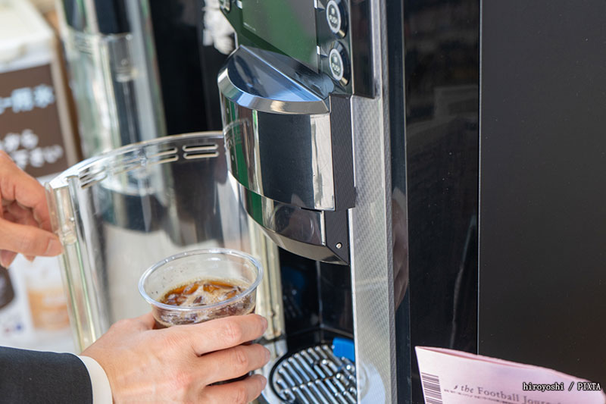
Seen from the camera, the clear plastic cup at pixel (201,274) lies at a depth of 85.1 cm.
The distance from the camera to the metal dispenser spout is 70.0 cm.
In this image, the depth of point (353,240) is roughly 72.6 cm.
The camera depth at the transparent plastic guard at pixel (148,226) is 93.2 cm.
